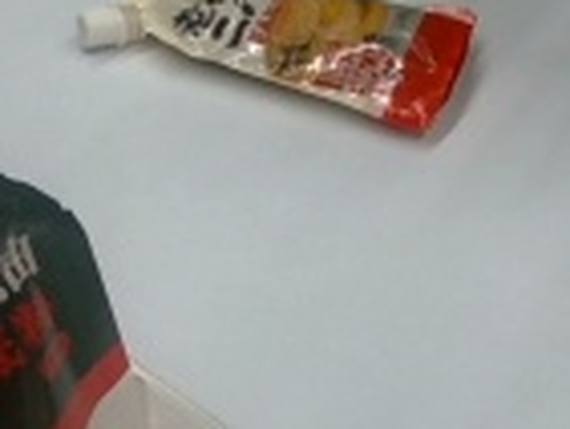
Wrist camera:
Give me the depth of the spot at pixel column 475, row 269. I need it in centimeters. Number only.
31.9
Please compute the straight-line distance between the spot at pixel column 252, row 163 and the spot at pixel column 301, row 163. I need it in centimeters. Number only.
1.9
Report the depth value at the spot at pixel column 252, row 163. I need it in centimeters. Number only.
35.2
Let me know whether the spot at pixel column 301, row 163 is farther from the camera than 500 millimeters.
No
